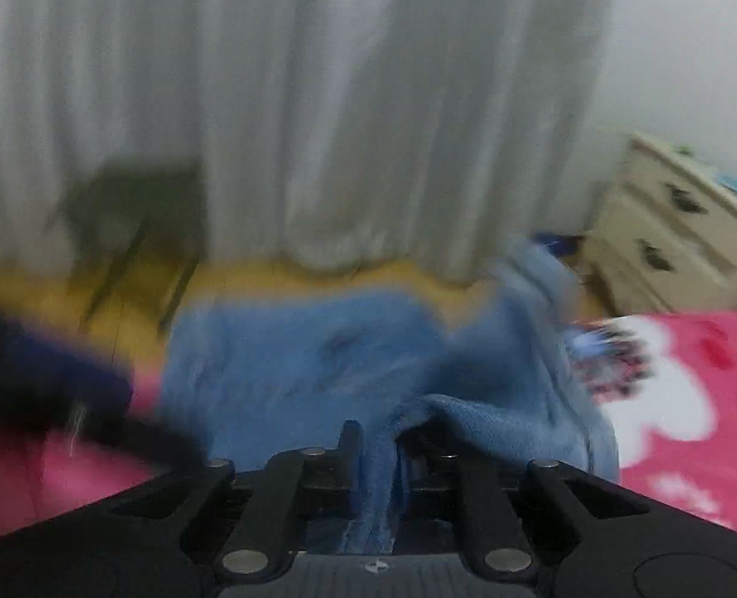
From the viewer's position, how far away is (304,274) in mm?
1201

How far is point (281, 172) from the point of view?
1.028 metres

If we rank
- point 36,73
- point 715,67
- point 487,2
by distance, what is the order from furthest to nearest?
point 715,67 → point 487,2 → point 36,73

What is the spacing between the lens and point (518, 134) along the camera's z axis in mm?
1077

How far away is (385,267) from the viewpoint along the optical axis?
1289 millimetres

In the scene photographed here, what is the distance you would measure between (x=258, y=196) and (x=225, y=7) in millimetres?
463

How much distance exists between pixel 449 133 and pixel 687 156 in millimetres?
751

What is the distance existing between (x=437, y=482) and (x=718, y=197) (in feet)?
3.908

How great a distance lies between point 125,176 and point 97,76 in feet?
0.834

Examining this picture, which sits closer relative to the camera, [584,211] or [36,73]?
[36,73]

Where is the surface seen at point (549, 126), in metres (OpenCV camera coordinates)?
(0.491, -0.477, 1.097)

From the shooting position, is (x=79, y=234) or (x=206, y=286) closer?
(x=79, y=234)

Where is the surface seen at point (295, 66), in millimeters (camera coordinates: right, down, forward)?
(-160, -509, 881)

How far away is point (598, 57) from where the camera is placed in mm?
1023

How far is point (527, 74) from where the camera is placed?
988 mm

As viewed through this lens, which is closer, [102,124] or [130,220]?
[102,124]

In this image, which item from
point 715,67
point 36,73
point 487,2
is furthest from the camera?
point 715,67

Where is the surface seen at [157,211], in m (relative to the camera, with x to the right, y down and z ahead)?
(-0.511, -0.216, 0.994)

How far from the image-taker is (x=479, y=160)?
108.2 cm

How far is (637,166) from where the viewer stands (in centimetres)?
110.3

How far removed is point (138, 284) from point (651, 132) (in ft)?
5.307

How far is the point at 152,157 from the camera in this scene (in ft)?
3.005

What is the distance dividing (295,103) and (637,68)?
101.7 centimetres
